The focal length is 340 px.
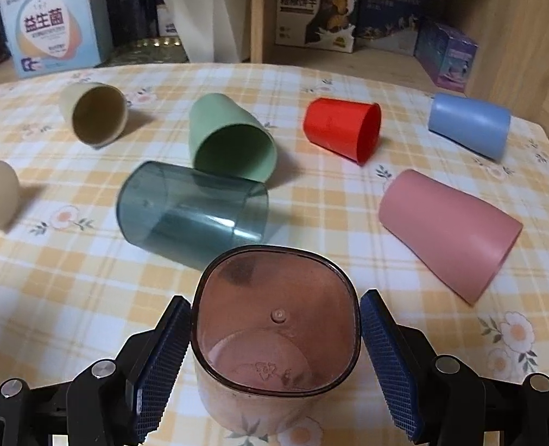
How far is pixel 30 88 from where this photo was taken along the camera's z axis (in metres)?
0.484

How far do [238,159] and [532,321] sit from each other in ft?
1.005

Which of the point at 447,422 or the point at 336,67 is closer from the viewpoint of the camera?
the point at 447,422

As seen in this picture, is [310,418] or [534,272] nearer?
[310,418]

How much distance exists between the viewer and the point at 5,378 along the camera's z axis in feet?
0.531

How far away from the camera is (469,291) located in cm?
20.5

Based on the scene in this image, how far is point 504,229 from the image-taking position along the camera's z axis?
0.186 meters

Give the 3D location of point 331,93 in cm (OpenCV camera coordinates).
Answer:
(8.2, -18.6, 45.5)

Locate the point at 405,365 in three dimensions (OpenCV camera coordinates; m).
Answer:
(0.033, 0.036, 0.075)

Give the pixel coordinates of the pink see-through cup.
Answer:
(273,338)

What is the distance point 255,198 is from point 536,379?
0.197 metres

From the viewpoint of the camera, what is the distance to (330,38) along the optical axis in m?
0.639

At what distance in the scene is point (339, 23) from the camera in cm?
61.2

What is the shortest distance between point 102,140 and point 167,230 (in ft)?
0.694

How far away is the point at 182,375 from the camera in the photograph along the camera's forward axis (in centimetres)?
18.7

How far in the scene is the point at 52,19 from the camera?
50.5 centimetres

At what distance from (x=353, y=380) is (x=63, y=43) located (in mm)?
797
